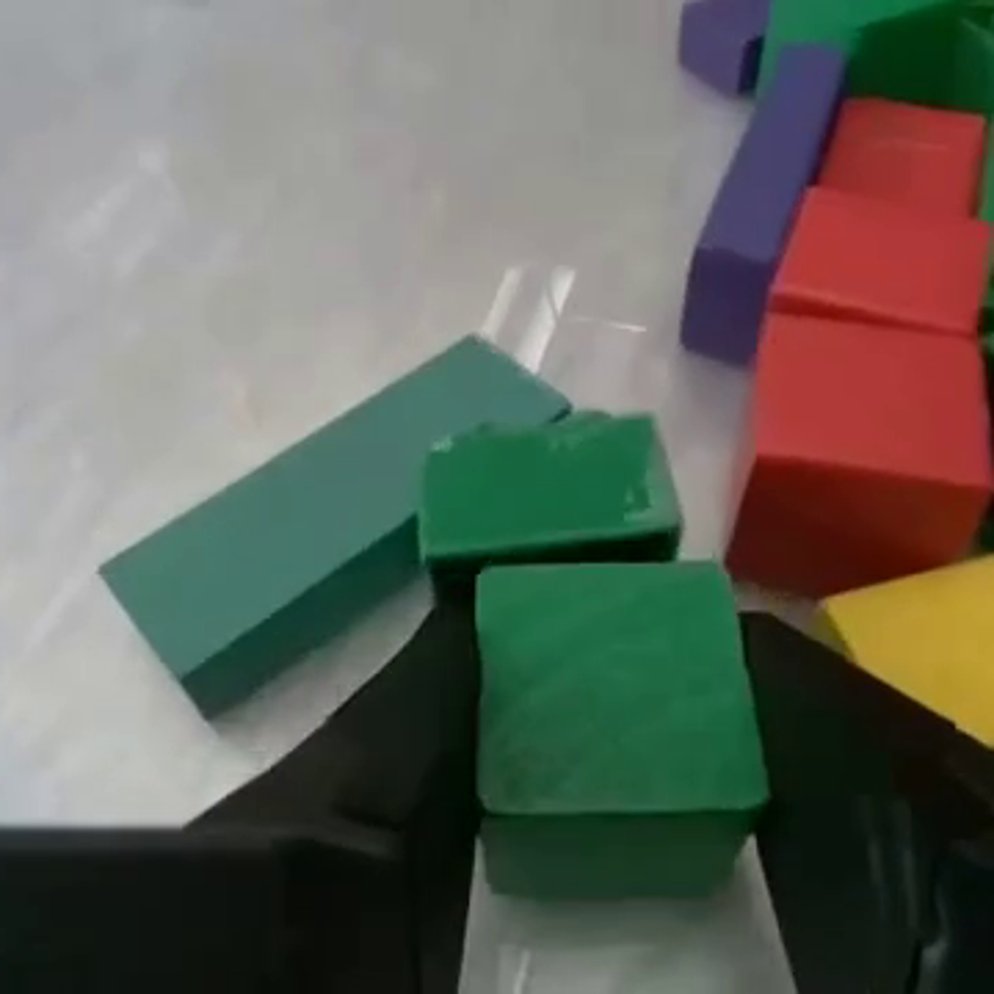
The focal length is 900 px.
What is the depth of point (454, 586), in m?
0.11
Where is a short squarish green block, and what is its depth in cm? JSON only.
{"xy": [622, 777], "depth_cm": 8.8}
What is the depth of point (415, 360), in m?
0.17
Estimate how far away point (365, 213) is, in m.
0.20
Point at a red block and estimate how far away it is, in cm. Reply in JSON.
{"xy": [862, 459], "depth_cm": 11.6}
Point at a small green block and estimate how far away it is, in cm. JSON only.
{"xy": [556, 492], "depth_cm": 11.0}
